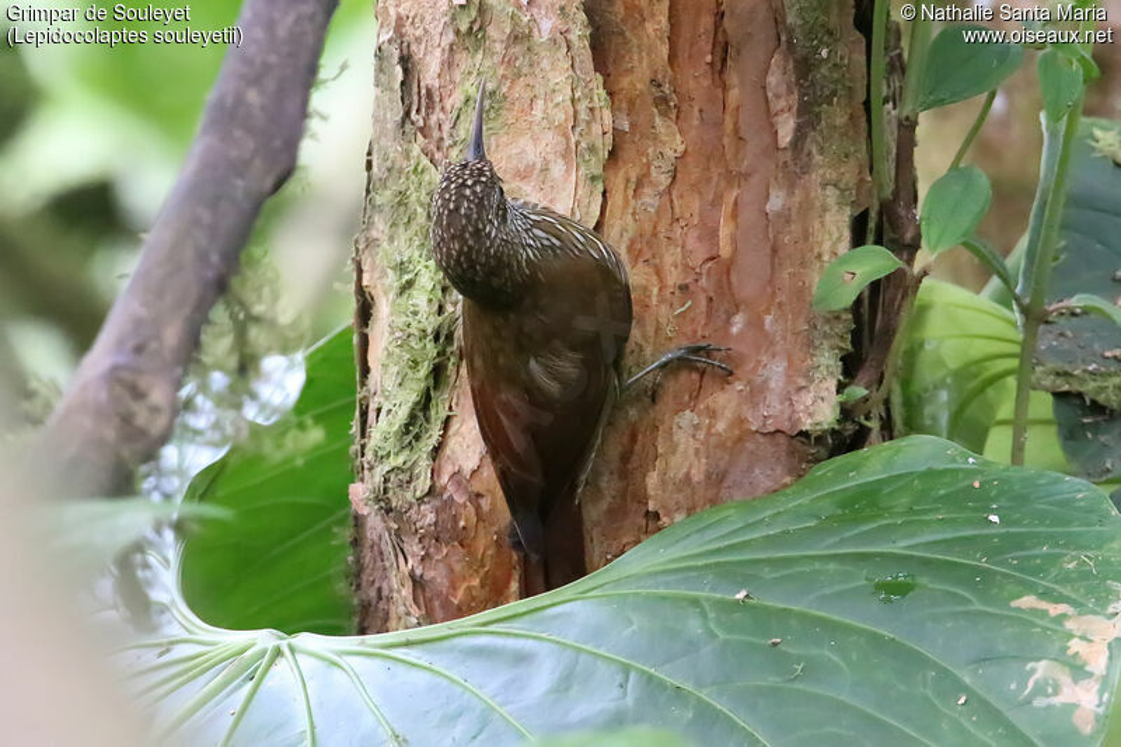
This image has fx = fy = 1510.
Depth estimate for the woodcreeper bird, please. (Unit: millimeters) Number only. 540
